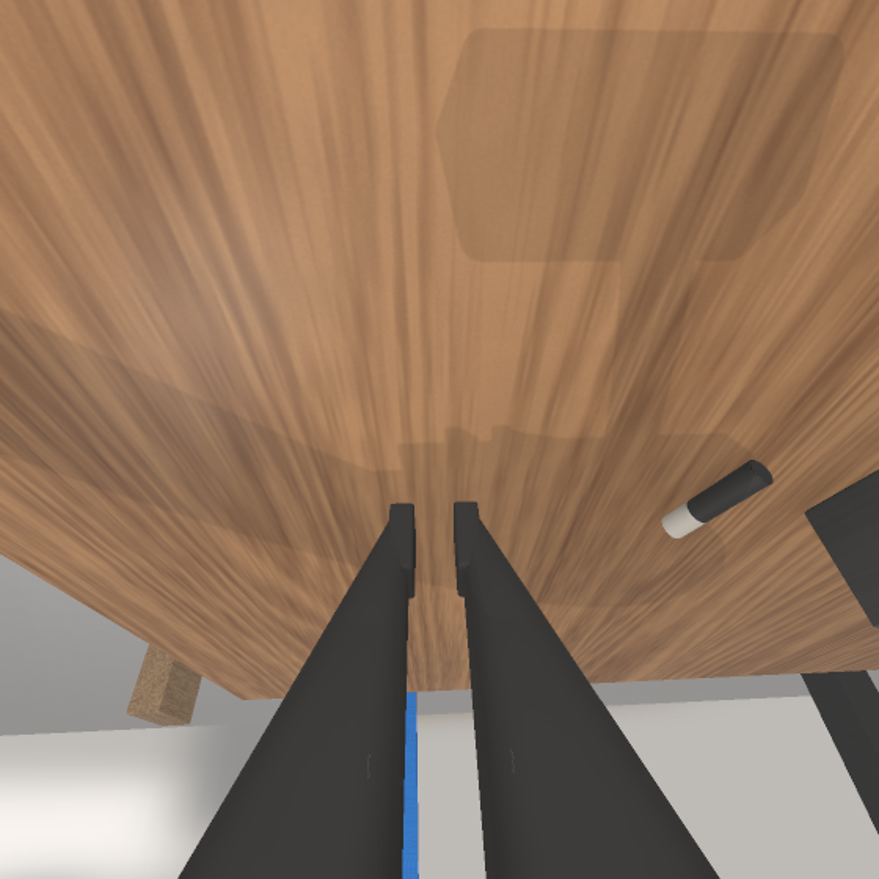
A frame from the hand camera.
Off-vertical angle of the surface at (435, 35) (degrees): 90
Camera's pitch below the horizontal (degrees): 39
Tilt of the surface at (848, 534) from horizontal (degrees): 90
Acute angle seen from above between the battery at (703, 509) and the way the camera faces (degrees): 25
